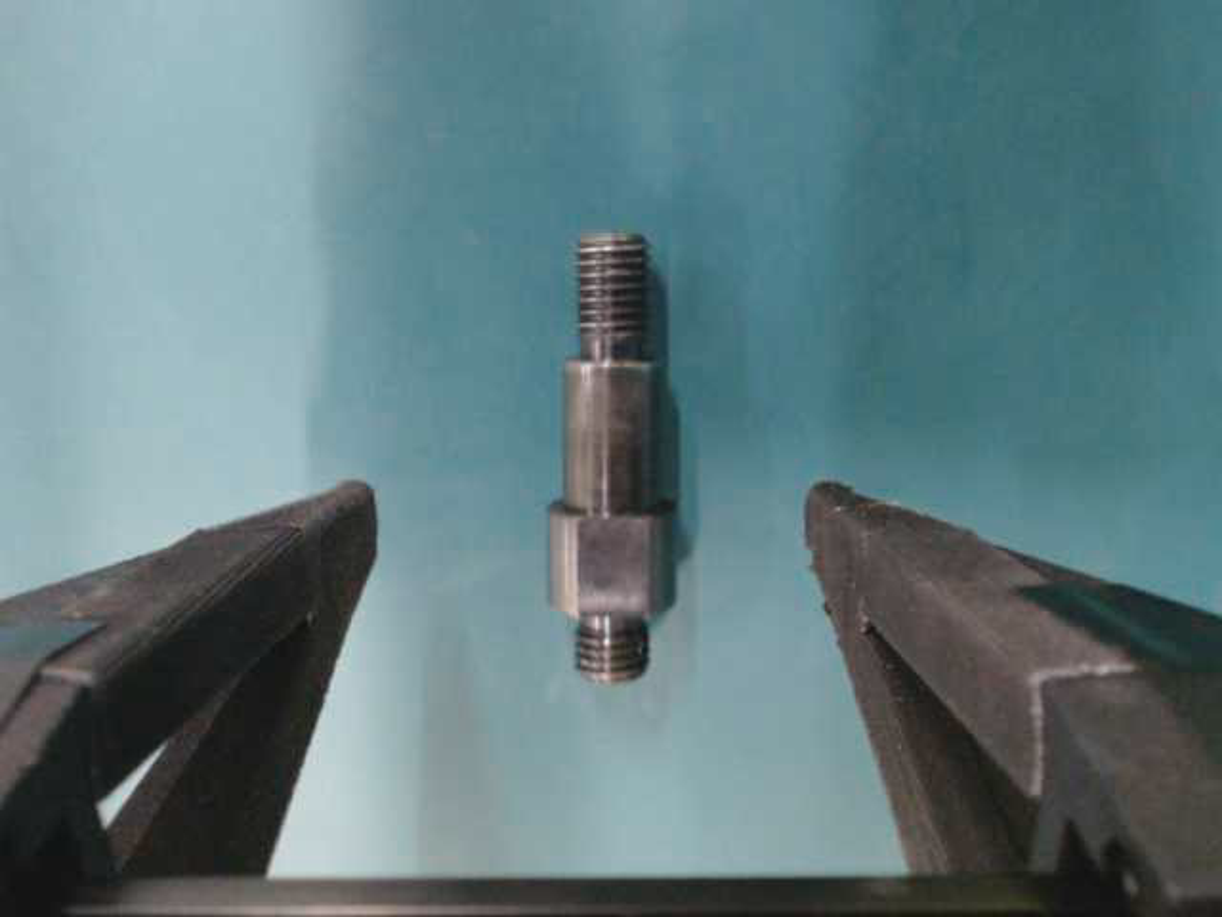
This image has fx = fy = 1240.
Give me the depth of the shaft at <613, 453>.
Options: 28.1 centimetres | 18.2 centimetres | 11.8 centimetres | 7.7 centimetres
18.2 centimetres
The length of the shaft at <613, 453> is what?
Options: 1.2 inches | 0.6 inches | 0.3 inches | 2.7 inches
2.7 inches
